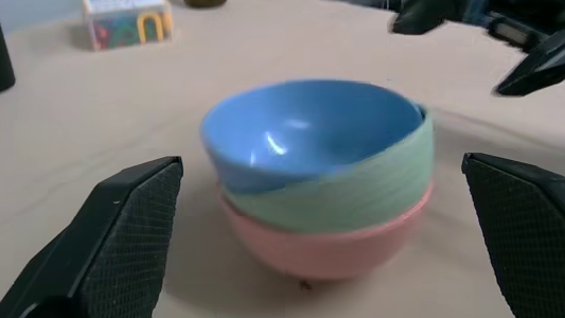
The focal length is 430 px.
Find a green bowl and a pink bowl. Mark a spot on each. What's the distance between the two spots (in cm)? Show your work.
Green bowl: pixel (373, 192), depth: about 19.8 cm
Pink bowl: pixel (340, 255), depth: about 21.1 cm
Gap in the image plane: about 3.6 cm
Depth gap = 21.1 - 19.8 = 1.3 cm
Distance = sqrt(gap in the image plane^2 + depth gap^2) = sqrt(3.6^2 + 1.3^2) = 3.8 cm
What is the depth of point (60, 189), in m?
0.34
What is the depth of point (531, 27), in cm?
24.4
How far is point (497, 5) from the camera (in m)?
0.26
